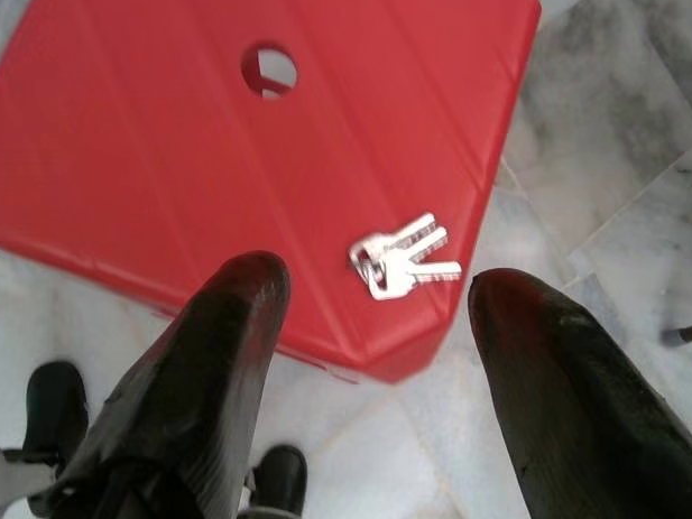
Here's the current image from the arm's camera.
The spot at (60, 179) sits 22.5 centimetres from the camera.
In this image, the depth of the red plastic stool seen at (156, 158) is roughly 23.0 centimetres.
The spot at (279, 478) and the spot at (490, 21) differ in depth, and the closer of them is the spot at (490, 21).
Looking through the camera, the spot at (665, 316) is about 68.0 centimetres away.
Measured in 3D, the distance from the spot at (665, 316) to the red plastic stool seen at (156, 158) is 74.8 centimetres.
